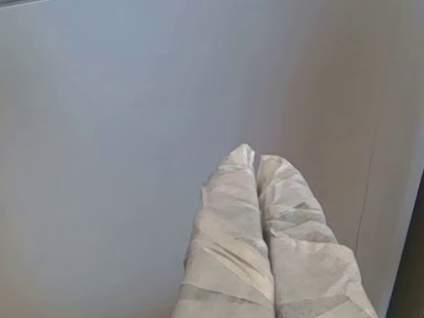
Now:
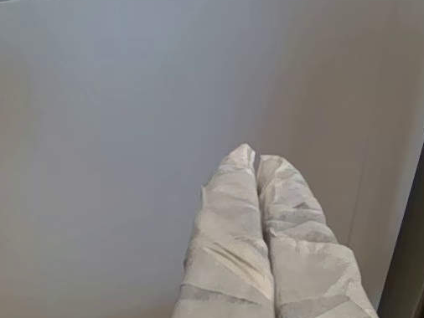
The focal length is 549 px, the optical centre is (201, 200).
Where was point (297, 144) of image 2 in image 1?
[302, 143]
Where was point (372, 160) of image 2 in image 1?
[379, 157]
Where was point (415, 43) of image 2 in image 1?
[420, 39]
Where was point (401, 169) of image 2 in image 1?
[409, 166]
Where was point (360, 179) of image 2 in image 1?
[368, 177]
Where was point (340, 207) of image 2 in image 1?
[348, 206]
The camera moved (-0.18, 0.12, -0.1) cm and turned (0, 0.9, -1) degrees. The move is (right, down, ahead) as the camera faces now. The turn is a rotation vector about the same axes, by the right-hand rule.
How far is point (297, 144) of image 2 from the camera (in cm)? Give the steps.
Match in image 1: (302, 143)
Lens distortion: small
Without the rotation = (302, 143) rotated by (0, -0.9, 1) degrees = (294, 145)
Parallax in x = 294 - 297 = -3 px, too small to triangulate
Depth by eye ≈ 43.8 cm
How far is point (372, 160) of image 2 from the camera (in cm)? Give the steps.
Match in image 1: (379, 157)
Lens distortion: small
Without the rotation = (379, 157) rotated by (0, -0.9, 1) degrees = (370, 160)
Parallax in x = 370 - 372 = -2 px, too small to triangulate
Depth by eye ≈ 49.1 cm
